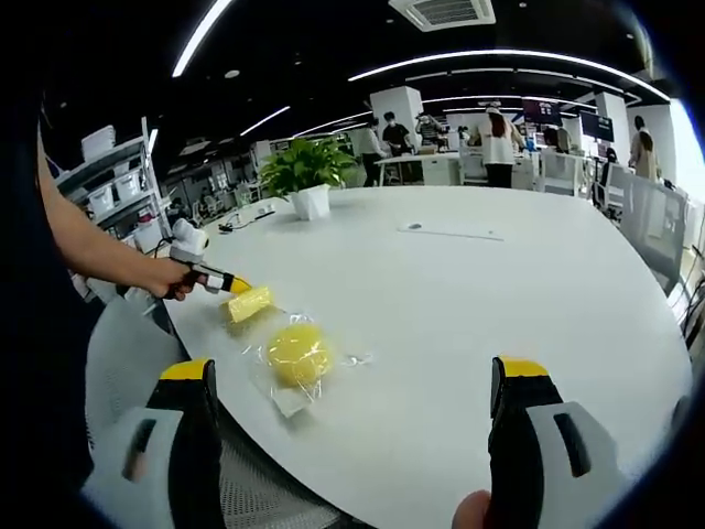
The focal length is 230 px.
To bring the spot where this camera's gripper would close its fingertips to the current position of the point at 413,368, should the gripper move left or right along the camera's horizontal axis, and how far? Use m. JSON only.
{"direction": "right", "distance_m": 0.058}

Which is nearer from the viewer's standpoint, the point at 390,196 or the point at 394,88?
the point at 390,196

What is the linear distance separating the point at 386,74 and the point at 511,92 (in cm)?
370.9

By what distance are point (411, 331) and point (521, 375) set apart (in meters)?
0.233

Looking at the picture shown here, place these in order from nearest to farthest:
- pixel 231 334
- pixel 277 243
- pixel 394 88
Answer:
pixel 231 334, pixel 277 243, pixel 394 88

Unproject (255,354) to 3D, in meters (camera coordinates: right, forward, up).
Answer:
(-0.148, 0.304, -0.141)

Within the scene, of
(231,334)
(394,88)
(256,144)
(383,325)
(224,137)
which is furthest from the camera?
(256,144)

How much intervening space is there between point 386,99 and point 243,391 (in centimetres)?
627.3

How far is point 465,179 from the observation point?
2.891 meters

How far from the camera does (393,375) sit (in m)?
0.241

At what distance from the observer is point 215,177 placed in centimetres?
513.9

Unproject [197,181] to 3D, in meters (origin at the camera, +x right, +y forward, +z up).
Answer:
(-4.094, 4.834, 2.068)

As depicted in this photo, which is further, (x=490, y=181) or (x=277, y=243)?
(x=490, y=181)

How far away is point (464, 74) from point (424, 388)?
6107 millimetres

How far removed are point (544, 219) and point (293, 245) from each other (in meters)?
0.780

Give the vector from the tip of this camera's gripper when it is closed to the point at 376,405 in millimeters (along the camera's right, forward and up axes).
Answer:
(12, 82, -97)

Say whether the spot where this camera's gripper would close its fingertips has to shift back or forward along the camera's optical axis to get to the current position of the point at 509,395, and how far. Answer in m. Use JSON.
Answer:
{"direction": "back", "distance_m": 0.065}

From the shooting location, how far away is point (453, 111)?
5.465 m

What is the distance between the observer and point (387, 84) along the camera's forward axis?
4.390m

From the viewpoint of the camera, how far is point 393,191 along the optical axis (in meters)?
1.109

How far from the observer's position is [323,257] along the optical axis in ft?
1.849

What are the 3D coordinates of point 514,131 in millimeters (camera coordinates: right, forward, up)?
(1802, 1835, 1438)

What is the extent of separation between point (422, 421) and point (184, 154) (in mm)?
6765

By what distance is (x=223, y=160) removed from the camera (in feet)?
16.907

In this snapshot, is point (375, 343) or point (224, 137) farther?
point (224, 137)

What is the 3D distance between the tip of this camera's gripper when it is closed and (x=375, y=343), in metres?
0.173

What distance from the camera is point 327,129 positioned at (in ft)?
18.732
